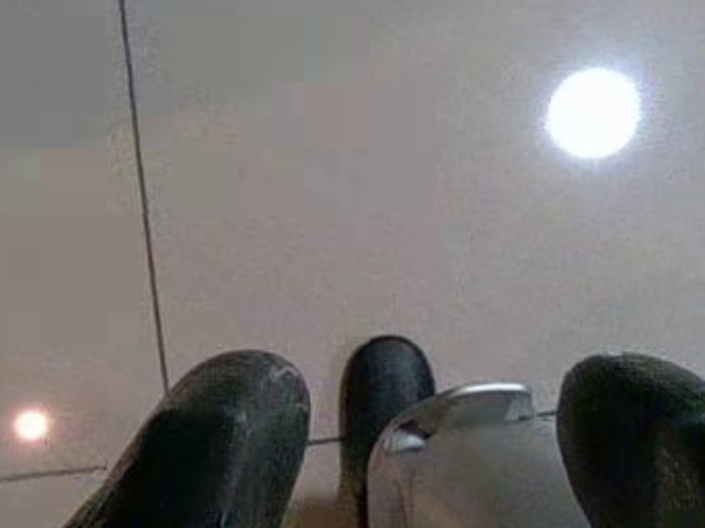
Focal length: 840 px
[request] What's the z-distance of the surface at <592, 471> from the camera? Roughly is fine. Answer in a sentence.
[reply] The camera is 10 cm from the surface at <592, 471>.
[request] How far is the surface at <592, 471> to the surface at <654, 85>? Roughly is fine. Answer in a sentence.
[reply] I get 60 cm.
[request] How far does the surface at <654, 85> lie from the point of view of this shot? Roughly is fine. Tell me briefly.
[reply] Somewhere near 64 cm.
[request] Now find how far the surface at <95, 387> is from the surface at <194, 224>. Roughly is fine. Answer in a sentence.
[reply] I get 13 cm.
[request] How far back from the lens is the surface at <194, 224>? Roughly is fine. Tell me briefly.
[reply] 61 cm.
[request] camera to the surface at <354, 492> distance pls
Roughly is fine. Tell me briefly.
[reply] Somewhere near 59 cm.
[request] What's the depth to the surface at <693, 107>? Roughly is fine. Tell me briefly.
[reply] Close to 64 cm.
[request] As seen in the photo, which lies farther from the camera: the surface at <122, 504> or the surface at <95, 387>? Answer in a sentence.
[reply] It's the surface at <95, 387>.
